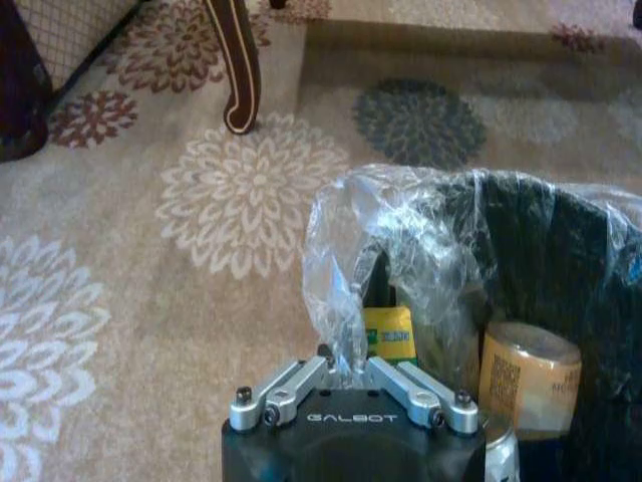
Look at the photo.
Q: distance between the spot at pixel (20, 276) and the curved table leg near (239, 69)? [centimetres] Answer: 53.3cm
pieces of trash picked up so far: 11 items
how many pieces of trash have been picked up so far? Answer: 11 items
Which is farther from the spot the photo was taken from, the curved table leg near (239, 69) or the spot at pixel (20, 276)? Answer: the curved table leg near (239, 69)
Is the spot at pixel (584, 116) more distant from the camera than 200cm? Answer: no
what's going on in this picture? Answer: a robot gripper is at the edge of a plastic-lined trash bin with some rubbish in it, on a floral carpet near a curved wooden furniture leg.
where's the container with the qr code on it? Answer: it's inside the dark bin lined with a clear plastic bag.
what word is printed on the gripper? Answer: galbot
